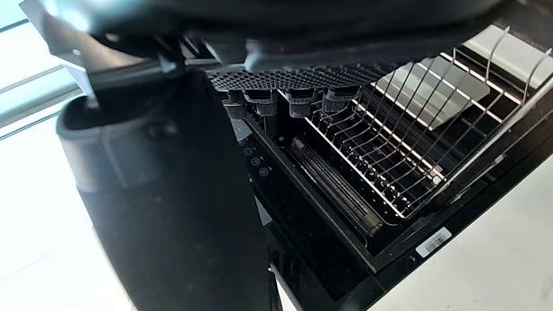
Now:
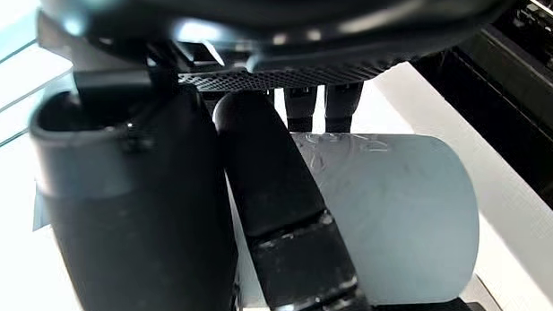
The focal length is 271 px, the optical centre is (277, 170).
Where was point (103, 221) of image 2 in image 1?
moved
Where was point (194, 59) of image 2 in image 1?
on the gripper
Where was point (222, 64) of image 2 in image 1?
on the gripper
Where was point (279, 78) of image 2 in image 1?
on the gripper
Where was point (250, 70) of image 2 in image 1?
on the gripper
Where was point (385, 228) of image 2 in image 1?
out of view
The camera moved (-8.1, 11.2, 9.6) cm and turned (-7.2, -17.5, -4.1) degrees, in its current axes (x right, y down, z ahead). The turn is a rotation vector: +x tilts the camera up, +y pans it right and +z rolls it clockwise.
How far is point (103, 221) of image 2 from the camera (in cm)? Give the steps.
In image 1: it moved, so can't triangulate
Depth: about 4.9 cm
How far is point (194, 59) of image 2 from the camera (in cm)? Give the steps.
In image 1: it moves with the camera, so can't triangulate
Depth: about 6.2 cm
